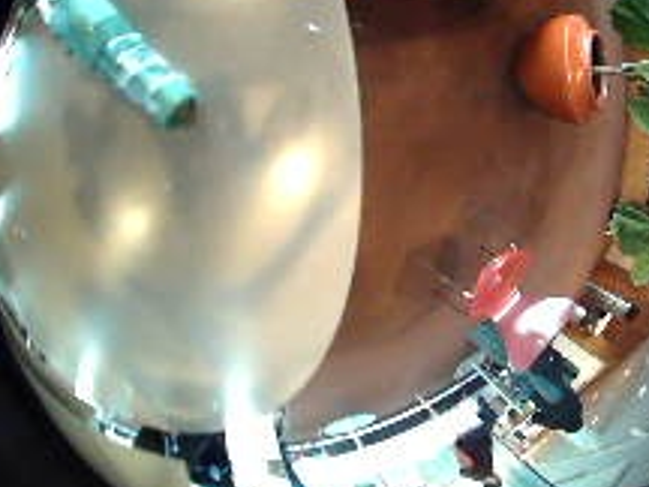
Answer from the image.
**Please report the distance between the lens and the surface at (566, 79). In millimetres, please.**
434 mm.

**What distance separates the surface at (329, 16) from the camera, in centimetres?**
9.3 cm.

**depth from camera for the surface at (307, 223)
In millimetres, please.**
168 mm.

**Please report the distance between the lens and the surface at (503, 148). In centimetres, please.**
99.9 cm.

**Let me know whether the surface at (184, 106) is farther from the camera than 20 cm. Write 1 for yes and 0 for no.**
0

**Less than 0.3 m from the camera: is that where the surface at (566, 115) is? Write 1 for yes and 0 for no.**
0

